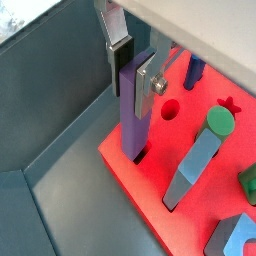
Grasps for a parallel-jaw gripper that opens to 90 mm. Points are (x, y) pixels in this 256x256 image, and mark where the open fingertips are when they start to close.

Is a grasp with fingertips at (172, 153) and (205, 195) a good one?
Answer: Yes

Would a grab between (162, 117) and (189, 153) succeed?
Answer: No

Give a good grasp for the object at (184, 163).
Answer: [[174, 153], [206, 190]]

